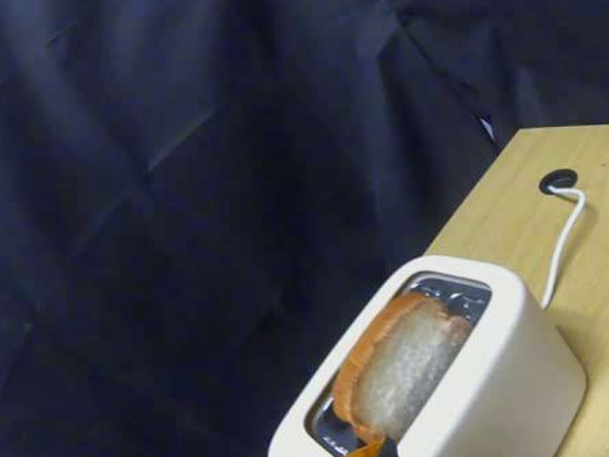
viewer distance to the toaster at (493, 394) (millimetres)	211
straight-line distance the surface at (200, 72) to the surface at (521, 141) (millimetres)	590
